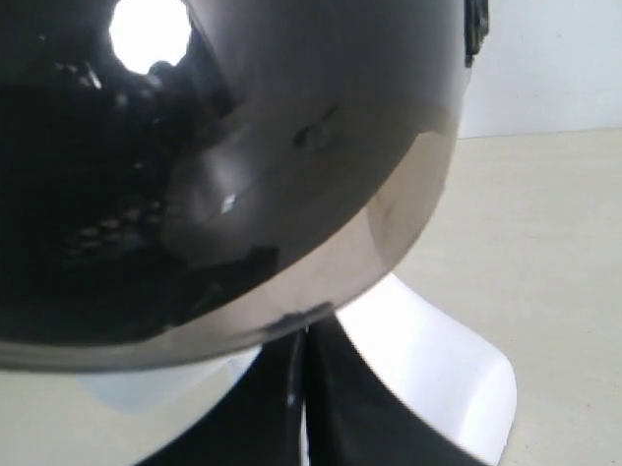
range to point (528, 160) - 52.7 cm
point (534, 71) → point (528, 160) length - 9.6 cm
straight-line distance point (536, 184) to point (481, 242) - 9.8 cm
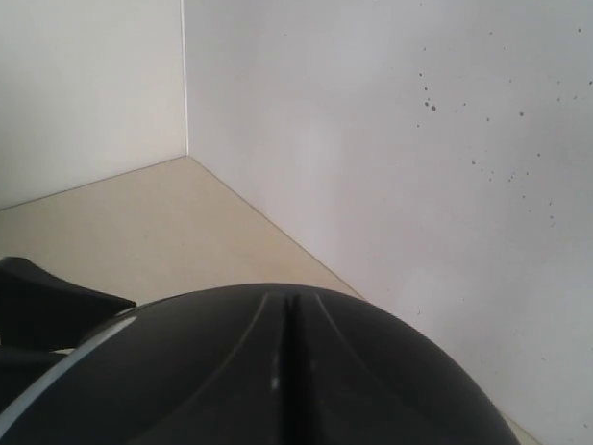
range to point (31, 104) - 65.5 cm
point (37, 159) → point (377, 68) length - 51.7 cm
straight-line distance point (469, 151) to point (542, 376) - 23.8 cm
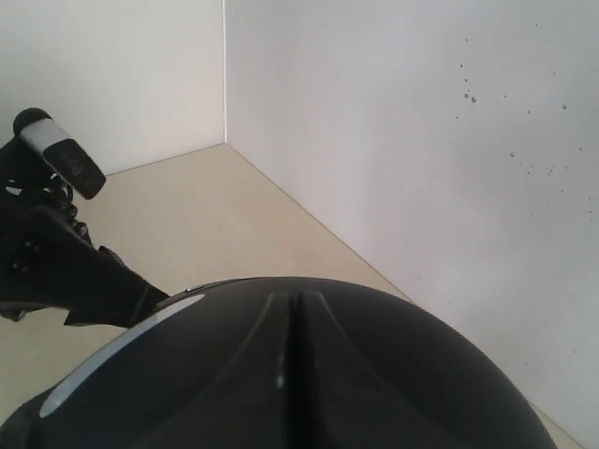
range to point (401, 175) - 56.2 cm
point (16, 332) → point (549, 357) length - 58.1 cm
straight-line distance point (401, 175) to point (190, 150) - 44.6 cm
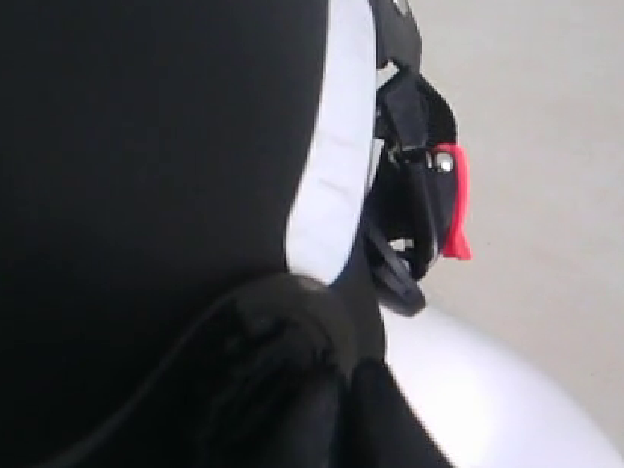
range to point (476, 26) - 54.8 cm
point (325, 393) → point (550, 121) length - 39.8 cm
straight-line distance point (395, 400) to point (398, 431) - 0.9 cm
